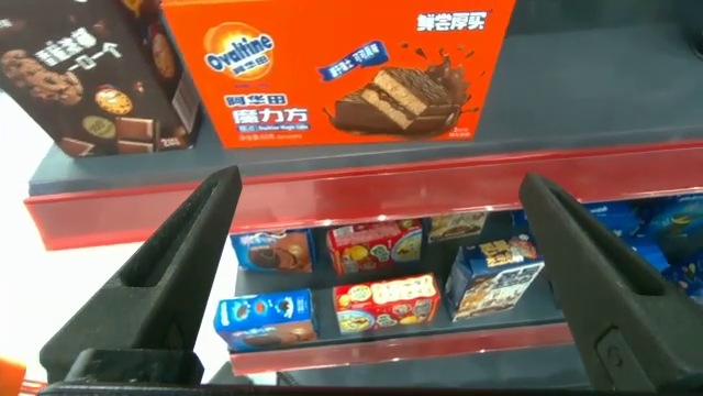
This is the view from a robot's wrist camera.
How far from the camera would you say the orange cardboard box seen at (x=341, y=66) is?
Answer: 7.5 in.
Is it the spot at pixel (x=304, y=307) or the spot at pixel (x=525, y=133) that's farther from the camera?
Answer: The spot at pixel (x=304, y=307).
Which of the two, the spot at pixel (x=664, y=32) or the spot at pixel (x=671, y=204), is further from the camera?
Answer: The spot at pixel (x=671, y=204).
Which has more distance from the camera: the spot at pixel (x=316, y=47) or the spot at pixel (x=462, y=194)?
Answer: The spot at pixel (x=462, y=194).
